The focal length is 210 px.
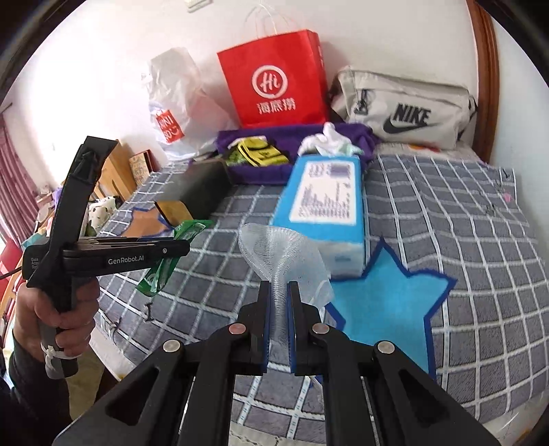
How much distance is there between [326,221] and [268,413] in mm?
181

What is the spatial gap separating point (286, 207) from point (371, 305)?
0.430ft

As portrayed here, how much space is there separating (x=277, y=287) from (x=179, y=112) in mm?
502

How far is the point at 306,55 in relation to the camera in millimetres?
332

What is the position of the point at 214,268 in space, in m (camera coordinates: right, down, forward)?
(-0.081, 0.043, 0.254)

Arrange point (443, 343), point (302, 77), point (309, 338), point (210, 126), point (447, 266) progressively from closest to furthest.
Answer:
point (309, 338) < point (443, 343) < point (447, 266) < point (302, 77) < point (210, 126)

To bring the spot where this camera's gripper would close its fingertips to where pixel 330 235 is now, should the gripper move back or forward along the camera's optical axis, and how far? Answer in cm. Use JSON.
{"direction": "forward", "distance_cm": 5.3}

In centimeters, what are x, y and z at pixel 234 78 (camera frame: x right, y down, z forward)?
(-11.0, -38.4, 41.1)

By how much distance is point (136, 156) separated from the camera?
784 millimetres

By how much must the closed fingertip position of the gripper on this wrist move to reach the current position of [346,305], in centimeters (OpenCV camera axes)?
(6.3, 3.2, 5.7)

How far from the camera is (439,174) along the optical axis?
296 mm

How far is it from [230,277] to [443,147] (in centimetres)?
52.3

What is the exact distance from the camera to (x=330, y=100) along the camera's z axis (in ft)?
1.457

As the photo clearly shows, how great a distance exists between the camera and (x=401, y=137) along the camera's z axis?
1.253ft

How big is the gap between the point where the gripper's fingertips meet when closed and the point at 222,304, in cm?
11.5

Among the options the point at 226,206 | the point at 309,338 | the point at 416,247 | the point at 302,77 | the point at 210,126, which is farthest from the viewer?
the point at 210,126

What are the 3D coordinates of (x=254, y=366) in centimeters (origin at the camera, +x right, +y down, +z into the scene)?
(-0.9, 4.6, 6.3)

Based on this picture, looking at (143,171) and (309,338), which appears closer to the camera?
(309,338)

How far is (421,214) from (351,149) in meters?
0.143

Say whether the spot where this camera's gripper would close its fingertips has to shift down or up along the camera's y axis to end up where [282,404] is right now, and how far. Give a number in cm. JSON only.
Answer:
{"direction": "down", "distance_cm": 10.5}

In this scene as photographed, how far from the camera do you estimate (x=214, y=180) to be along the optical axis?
0.331 meters

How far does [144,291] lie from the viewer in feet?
0.649

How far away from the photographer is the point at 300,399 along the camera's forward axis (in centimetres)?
13.4

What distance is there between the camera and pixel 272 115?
18.42 inches

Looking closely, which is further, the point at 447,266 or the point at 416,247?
the point at 416,247

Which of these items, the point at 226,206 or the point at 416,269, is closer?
the point at 416,269

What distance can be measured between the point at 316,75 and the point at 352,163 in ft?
0.926
